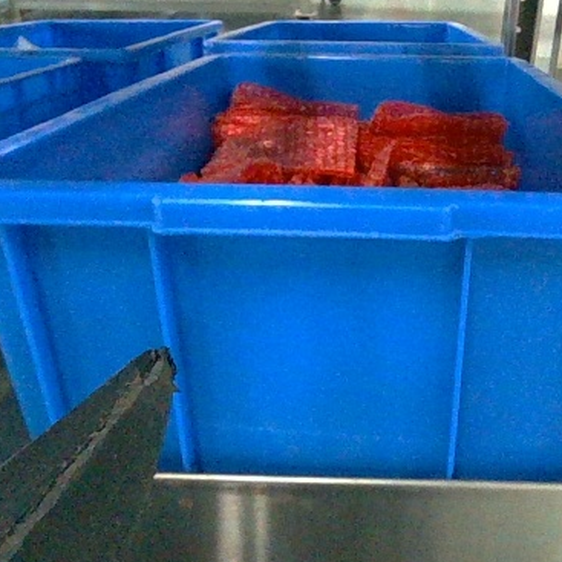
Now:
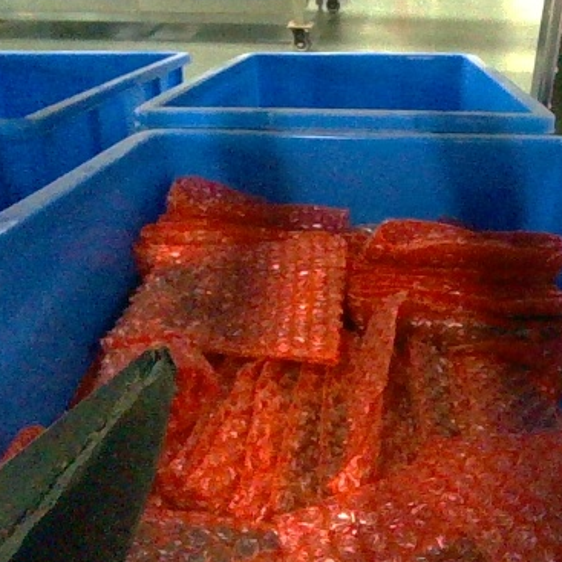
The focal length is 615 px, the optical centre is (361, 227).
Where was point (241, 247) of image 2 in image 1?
[286, 122]
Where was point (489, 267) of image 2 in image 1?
[452, 133]
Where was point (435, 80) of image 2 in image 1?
[424, 37]
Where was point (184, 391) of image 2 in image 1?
[264, 175]
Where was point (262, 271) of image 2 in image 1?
[301, 134]
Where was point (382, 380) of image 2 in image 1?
[381, 175]
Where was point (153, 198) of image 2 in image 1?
[220, 98]
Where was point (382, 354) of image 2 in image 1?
[381, 168]
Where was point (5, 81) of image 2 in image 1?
[69, 44]
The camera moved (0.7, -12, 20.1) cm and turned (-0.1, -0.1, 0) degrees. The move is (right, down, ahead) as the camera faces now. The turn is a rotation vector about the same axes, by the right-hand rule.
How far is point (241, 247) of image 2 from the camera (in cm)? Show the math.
Match in image 1: (286, 122)
Lens distortion: small
With the camera's turn undone = (286, 122) rotated by (0.1, 0.1, 0) degrees = (287, 121)
Disparity in y = 121 − 247 = -126 px
Pixels from centre = 121 − 227 = -106 px
Depth = (focal length × move down − pixels from centre × move ahead) ÷ disparity = (615 × (-12) − (-106) × 20.1) ÷ (-126) = (-7380 − (-2130.6)) ÷ (-126) = -5249.4 ÷ (-126) = 41.7 cm
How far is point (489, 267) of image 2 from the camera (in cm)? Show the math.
Match in image 1: (452, 133)
Lens distortion: small
With the camera's turn undone = (452, 133) rotated by (0.1, 0.1, 0) degrees = (453, 132)
Disparity in y = 132 − 267 = -135 px
Pixels from centre = 132 − 227 = -95 px
Depth = (focal length × move down − pixels from centre × move ahead) ÷ disparity = (615 × (-12) − (-95) × 20.1) ÷ (-135) = (-7380 − (-1909.5)) ÷ (-135) = -5470.5 ÷ (-135) = 40.5 cm
